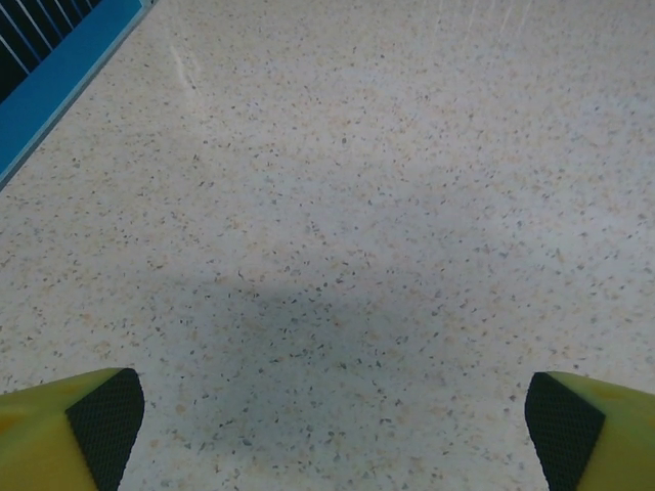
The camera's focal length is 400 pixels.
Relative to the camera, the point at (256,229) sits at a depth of 24.3 centimetres.
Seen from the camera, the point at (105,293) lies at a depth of 22.4 centimetres.
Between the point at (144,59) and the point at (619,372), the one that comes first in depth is the point at (619,372).
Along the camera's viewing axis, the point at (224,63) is 34.0 centimetres out.
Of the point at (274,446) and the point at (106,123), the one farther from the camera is the point at (106,123).
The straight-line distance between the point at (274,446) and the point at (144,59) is 33.8 centimetres.
